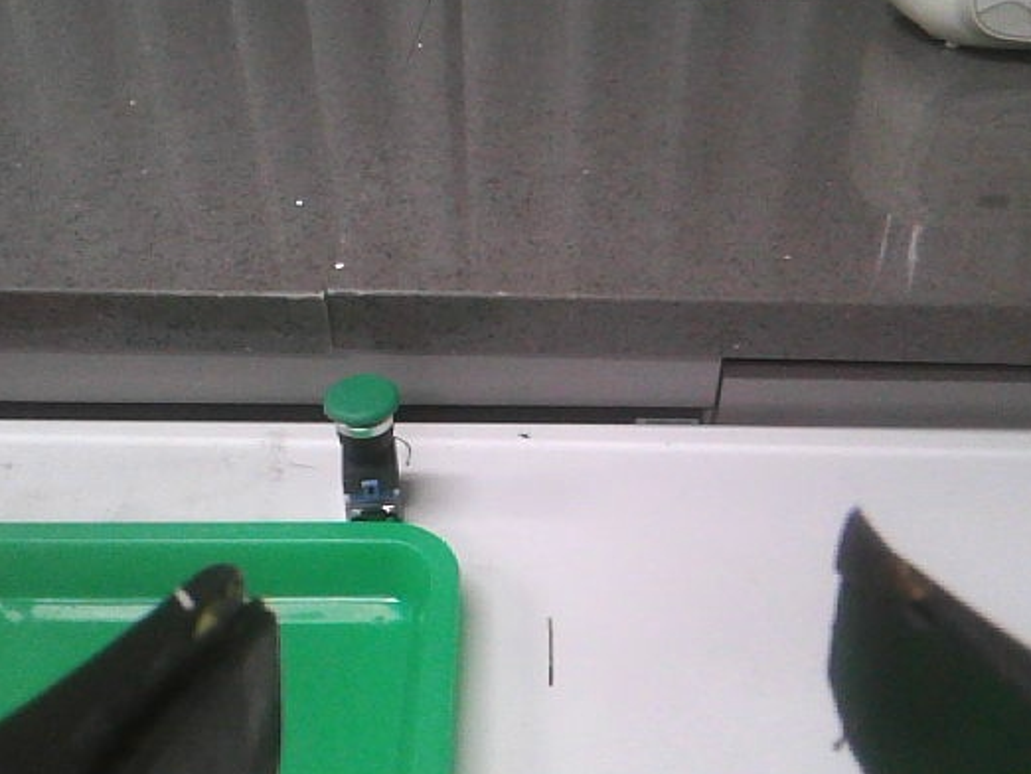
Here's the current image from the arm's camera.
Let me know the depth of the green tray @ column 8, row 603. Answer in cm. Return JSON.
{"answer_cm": 47.1}
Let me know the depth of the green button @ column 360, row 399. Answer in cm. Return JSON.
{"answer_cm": 48.9}
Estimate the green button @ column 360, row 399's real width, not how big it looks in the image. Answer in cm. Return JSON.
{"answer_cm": 3.6}
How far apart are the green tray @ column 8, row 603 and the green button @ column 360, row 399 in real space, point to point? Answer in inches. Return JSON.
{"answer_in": 7.6}
